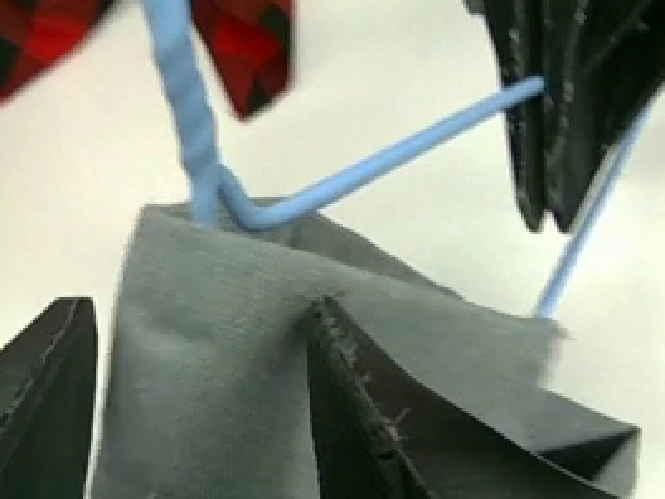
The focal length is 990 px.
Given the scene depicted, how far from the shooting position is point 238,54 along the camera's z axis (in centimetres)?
65.0

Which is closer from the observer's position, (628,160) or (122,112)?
(628,160)

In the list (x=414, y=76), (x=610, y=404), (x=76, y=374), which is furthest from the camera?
(x=414, y=76)

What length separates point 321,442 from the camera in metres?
0.141

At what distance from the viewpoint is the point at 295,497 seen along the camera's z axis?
0.539 ft

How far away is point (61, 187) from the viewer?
0.677 m

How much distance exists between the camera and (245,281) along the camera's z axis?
151 mm

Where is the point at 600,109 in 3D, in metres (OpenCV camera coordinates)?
(0.067, -0.036, 0.261)

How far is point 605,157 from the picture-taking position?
0.264 metres

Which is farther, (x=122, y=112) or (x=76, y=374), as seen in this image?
(x=122, y=112)

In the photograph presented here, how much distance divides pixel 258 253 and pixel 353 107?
481mm

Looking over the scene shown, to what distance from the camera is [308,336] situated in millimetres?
154

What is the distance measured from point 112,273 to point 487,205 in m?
0.247

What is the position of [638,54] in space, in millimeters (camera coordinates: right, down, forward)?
(81, -53, 275)

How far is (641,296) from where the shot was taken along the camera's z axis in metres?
0.545

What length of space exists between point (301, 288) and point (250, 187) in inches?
18.98

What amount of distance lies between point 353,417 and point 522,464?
24mm

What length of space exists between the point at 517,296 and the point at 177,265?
434mm

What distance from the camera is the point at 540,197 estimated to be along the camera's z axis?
253mm

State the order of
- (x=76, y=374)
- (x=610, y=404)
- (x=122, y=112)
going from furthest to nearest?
1. (x=122, y=112)
2. (x=610, y=404)
3. (x=76, y=374)

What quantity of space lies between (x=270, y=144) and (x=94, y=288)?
15.2 cm

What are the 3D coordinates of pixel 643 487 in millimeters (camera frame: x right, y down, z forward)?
(152, 118, 523)
